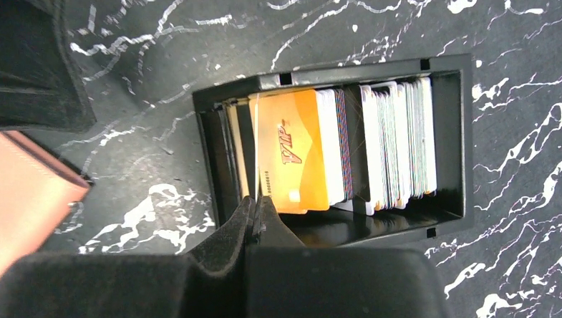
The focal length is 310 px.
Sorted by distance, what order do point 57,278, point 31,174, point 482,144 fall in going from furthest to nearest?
1. point 482,144
2. point 31,174
3. point 57,278

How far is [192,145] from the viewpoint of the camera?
0.816 feet

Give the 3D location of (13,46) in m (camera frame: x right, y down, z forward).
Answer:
(-0.098, -0.041, 0.111)

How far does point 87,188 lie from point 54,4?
0.520ft

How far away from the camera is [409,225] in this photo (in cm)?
21.6

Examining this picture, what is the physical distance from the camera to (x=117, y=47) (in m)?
0.228

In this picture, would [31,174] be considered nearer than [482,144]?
Yes

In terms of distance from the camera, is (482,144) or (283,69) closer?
(283,69)

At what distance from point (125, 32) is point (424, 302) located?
0.259m

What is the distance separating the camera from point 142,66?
23.3 centimetres

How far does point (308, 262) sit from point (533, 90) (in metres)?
0.374

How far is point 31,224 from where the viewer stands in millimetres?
215

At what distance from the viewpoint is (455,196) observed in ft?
0.735

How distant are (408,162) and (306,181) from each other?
0.251ft

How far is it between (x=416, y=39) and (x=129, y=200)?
10.98 inches

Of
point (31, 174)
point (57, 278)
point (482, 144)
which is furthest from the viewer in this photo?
point (482, 144)

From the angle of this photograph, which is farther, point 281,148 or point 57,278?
point 281,148

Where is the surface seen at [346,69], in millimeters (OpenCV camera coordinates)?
(39, -53, 185)

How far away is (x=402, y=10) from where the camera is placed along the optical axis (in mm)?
269

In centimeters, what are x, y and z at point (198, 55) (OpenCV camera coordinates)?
(-6.4, -8.0, 24.0)

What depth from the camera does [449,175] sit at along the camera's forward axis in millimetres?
226

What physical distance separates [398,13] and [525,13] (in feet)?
0.423

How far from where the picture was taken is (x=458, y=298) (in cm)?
32.5
